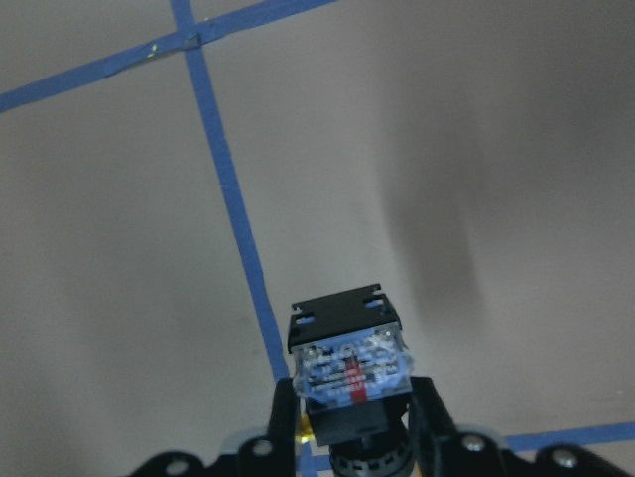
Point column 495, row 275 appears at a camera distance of 22.1 centimetres.
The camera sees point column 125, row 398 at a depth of 27.6 centimetres.
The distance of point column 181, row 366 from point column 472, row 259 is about 17.1 centimetres.
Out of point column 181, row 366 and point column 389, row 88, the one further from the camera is point column 181, row 366.
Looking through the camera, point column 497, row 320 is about 22.6 centimetres away.
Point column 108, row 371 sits 27.5 centimetres from the camera.
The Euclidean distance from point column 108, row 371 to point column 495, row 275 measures 22.6 centimetres.
